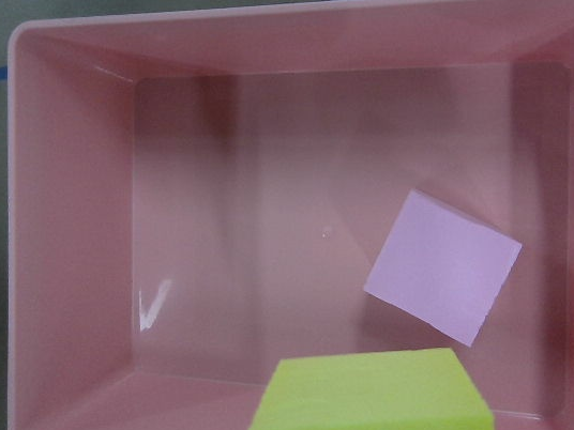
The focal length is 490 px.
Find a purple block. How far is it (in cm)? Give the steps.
Pixel: (442, 265)
Edge pixels: (387, 238), (496, 295)
Size in the image = √((496 - 387)² + (295 - 238)²) = 123 px
Actual size ≈ 6.3 cm
Depth = focal length × actual size / size in the image = 490 × 6.3 / 123 = 25.1 cm
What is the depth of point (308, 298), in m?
0.340
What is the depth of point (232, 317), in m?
0.353
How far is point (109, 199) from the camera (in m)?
0.349
